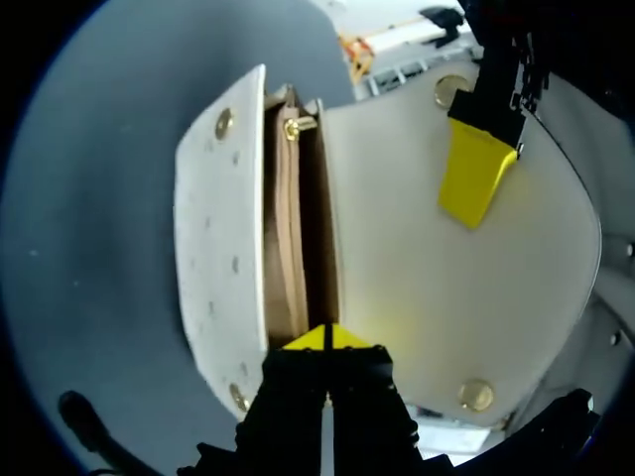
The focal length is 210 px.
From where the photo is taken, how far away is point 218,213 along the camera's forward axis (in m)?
0.09

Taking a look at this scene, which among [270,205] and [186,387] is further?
[186,387]

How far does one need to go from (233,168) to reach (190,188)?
0.143ft

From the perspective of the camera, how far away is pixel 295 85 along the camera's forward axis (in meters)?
0.27

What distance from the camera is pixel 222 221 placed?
0.09 metres

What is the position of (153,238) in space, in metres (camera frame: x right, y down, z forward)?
(-0.140, -0.006, 0.127)

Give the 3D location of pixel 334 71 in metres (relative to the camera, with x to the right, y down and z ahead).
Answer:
(0.019, -0.429, 0.386)

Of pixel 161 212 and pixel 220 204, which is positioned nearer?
pixel 220 204

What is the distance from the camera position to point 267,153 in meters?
0.10

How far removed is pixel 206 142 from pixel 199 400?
21.6 centimetres

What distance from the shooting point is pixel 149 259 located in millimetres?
124

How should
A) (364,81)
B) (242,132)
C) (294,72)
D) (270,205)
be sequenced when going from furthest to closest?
1. (364,81)
2. (294,72)
3. (270,205)
4. (242,132)

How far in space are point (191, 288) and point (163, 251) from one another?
0.206 ft

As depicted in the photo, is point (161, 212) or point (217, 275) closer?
point (217, 275)

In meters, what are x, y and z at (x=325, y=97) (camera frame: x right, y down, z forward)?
(-0.003, -0.296, 0.344)

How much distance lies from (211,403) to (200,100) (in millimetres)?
311

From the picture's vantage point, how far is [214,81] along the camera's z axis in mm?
163

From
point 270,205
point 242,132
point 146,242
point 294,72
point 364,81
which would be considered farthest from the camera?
point 364,81

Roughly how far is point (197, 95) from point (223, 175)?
0.17 metres

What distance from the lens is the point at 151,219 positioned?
12.6cm

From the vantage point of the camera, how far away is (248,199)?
7.8cm

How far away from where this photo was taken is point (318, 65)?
33.5 centimetres

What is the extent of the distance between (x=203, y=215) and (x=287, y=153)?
55mm
